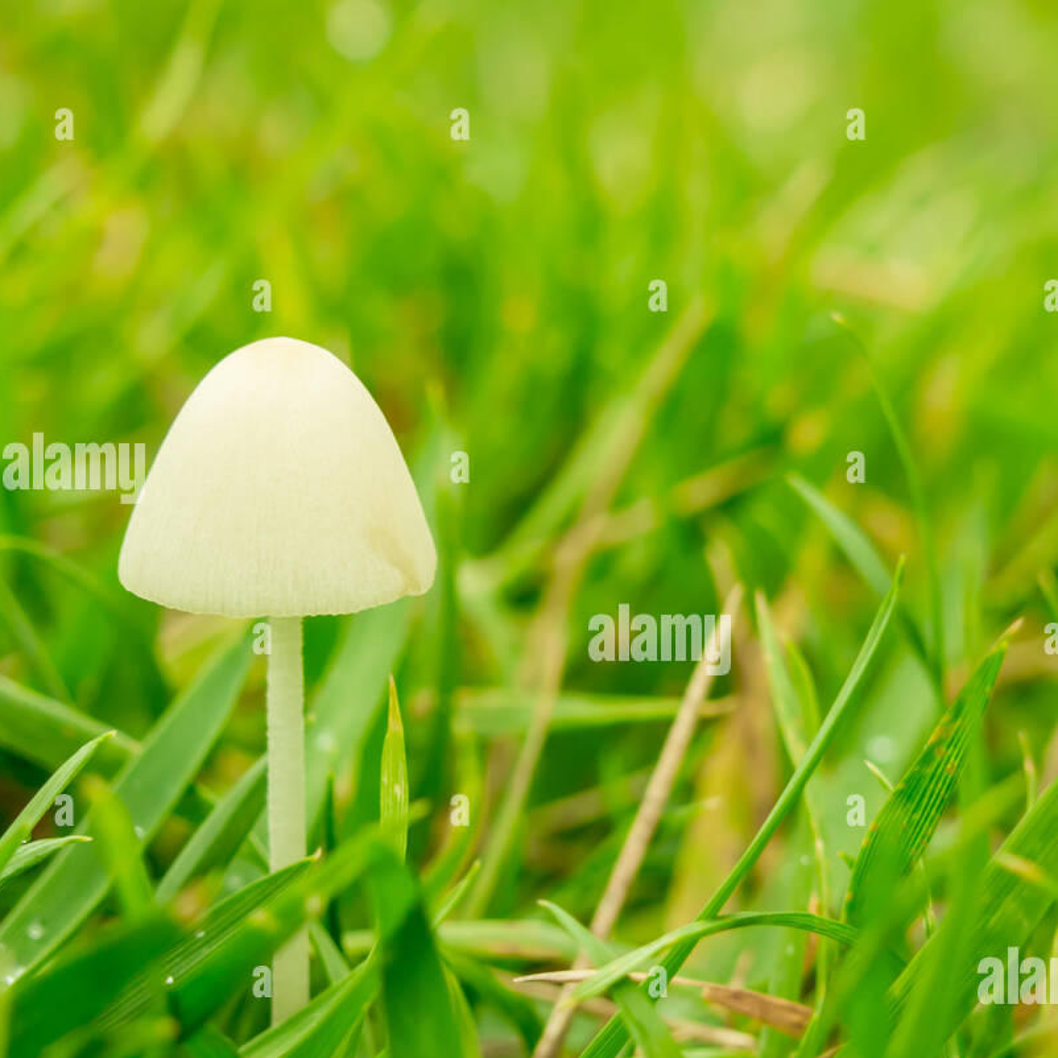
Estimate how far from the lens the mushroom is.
about 101 mm
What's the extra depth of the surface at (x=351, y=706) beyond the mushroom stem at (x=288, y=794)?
about 26 mm
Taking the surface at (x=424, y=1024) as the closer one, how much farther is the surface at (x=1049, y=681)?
about 64 mm
